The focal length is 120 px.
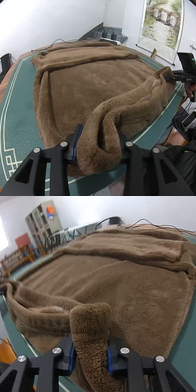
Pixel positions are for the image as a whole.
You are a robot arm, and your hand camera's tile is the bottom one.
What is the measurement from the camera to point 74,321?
0.089m

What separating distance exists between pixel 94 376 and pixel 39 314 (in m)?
0.114

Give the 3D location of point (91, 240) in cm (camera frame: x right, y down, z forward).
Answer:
(-2.2, -19.7, 39.3)

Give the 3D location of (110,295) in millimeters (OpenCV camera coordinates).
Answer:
(19, 2, 178)

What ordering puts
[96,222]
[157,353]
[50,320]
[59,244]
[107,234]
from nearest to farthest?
[157,353]
[50,320]
[107,234]
[96,222]
[59,244]

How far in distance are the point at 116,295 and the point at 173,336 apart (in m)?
0.101

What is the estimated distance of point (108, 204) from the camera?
6.129 feet

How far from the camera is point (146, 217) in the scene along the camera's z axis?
5.352 feet

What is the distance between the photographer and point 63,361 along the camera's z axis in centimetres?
6.7

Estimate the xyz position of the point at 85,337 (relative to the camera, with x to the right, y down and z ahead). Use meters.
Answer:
(-0.010, 0.034, 0.086)

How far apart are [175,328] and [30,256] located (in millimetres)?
3483

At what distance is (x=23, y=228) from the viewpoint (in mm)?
3265

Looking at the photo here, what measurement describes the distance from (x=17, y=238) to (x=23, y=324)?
4.756 m

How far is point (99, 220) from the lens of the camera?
2.252 m

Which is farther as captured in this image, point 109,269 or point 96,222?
point 96,222

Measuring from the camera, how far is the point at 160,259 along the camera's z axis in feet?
0.650

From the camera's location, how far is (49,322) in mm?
144

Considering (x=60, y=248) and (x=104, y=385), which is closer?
(x=104, y=385)

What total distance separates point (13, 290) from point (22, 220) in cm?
476.0

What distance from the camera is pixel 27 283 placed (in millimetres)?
306

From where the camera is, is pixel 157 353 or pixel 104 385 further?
pixel 157 353

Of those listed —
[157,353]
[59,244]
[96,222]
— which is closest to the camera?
[157,353]

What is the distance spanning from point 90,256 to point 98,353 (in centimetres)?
28.3
